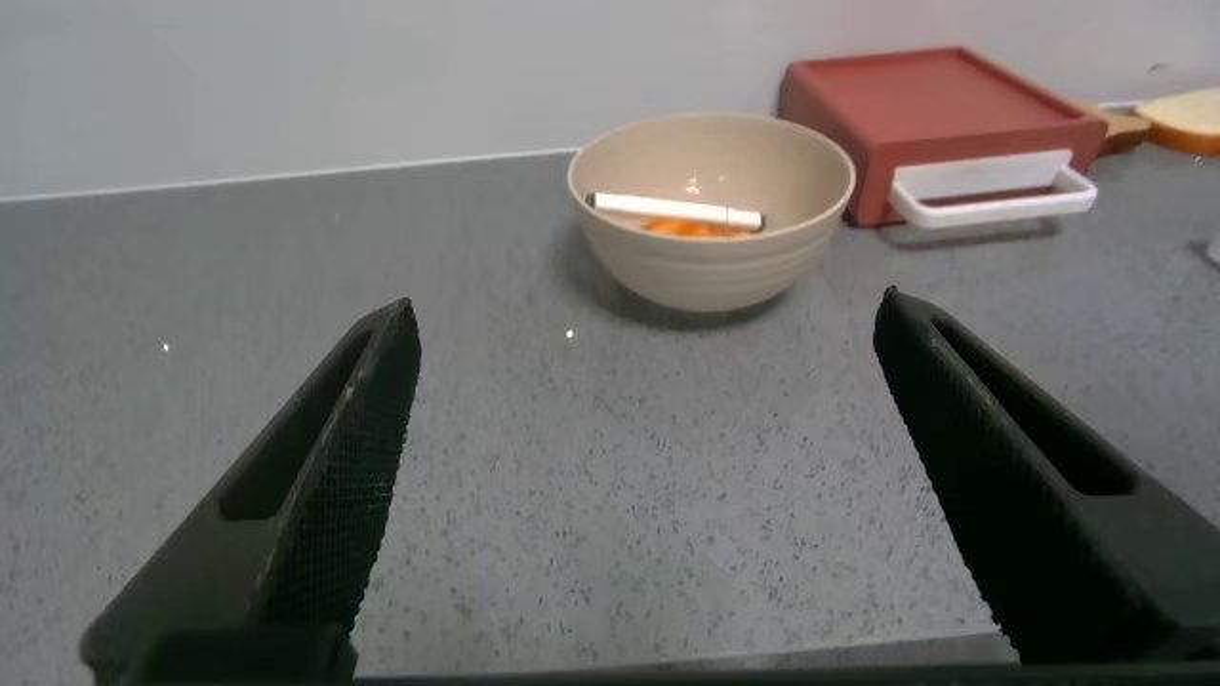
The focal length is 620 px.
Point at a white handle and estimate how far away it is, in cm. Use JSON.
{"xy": [1032, 170], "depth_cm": 50.8}
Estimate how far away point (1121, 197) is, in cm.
55.1
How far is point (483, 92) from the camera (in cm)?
65.9
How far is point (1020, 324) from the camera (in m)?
0.434
